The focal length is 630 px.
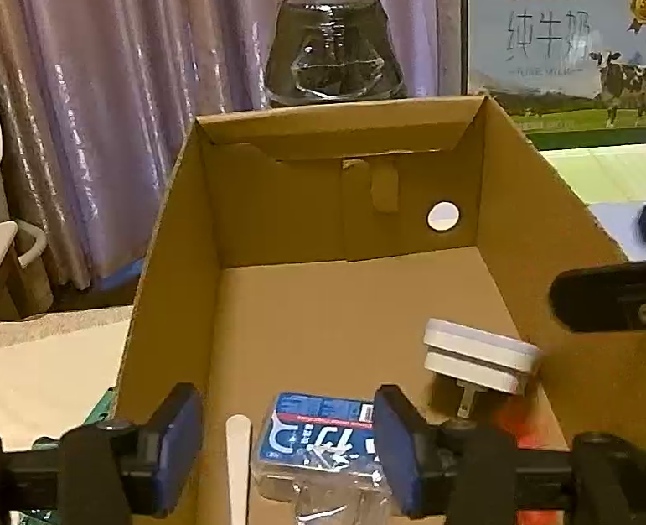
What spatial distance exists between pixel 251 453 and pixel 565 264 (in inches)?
7.94

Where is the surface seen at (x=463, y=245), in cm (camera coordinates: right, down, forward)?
(11.2, -1.3, 49.0)

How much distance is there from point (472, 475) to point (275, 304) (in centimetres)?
36.8

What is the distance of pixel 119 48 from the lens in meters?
1.48

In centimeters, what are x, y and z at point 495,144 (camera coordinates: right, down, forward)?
(11.9, -8.0, 41.2)

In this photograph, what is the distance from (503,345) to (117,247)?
159.0 centimetres

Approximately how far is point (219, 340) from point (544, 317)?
0.703 feet

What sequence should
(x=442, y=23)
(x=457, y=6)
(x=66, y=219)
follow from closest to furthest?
(x=457, y=6) < (x=442, y=23) < (x=66, y=219)

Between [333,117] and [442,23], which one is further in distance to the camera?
[442,23]

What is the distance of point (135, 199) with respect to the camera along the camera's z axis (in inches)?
67.38

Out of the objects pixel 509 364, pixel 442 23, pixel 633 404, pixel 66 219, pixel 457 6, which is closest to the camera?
pixel 633 404

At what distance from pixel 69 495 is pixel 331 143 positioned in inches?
14.76

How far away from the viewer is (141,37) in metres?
1.44

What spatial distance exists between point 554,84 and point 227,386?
43.8 centimetres

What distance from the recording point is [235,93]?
153.2 centimetres

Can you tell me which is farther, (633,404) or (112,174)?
(112,174)

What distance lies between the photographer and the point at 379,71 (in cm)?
52.2

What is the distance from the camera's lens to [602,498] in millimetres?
75

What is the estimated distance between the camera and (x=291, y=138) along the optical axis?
42.7cm

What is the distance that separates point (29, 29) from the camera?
1.37 metres

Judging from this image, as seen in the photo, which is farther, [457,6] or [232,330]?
[457,6]

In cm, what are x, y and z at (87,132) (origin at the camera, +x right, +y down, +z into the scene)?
(-62.3, -34.5, 155.0)

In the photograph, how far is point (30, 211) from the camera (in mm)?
1585
